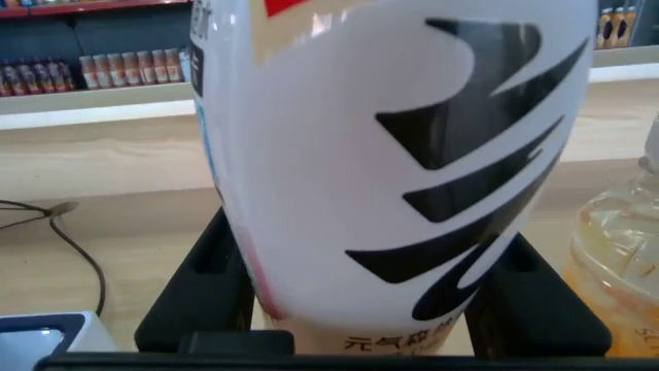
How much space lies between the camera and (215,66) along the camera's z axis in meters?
0.054

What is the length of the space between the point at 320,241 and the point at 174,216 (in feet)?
1.646

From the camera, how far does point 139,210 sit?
0.530 m

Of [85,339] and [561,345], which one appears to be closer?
[561,345]

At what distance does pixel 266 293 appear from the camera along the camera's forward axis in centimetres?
7.7

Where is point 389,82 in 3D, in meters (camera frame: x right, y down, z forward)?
(0.008, -0.014, 0.047)

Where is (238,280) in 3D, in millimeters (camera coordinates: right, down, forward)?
(-21, 22, 80)

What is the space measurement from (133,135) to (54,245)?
19.1 centimetres

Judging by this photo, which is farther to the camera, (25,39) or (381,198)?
(25,39)

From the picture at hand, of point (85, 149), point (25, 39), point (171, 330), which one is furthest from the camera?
point (25, 39)

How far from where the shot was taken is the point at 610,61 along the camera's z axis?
42.6cm

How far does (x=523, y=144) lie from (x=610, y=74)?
0.468 metres

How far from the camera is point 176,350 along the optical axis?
66 mm

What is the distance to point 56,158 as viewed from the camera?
557 millimetres

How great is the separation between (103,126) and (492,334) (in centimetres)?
61.4

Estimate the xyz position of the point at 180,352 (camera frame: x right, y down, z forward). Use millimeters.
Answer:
(-27, 30, 61)

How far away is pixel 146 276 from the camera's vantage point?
1.299 feet

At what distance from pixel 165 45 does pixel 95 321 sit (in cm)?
202.4

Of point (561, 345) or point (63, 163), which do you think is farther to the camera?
point (63, 163)

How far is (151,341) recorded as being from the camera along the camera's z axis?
0.213 feet

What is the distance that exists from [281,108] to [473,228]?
0.040 metres

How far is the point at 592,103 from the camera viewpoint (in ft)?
1.589

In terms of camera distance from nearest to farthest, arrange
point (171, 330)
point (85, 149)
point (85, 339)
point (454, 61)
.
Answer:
point (454, 61)
point (171, 330)
point (85, 339)
point (85, 149)
